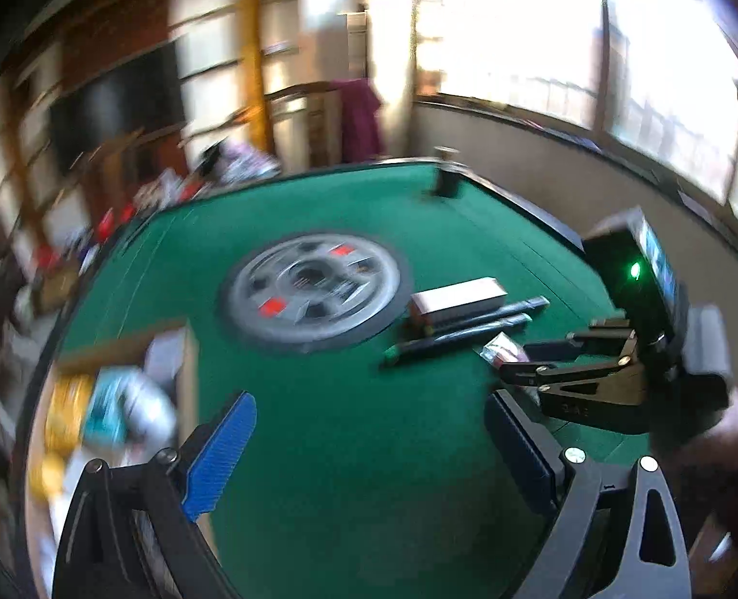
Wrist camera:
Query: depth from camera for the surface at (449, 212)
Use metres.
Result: 0.471 m
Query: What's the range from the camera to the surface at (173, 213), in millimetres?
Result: 546 mm
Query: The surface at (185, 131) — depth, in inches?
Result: 62.9 in
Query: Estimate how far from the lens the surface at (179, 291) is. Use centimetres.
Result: 32.8 cm
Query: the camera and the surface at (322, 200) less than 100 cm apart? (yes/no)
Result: Yes
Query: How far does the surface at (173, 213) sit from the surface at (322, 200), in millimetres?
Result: 359 mm
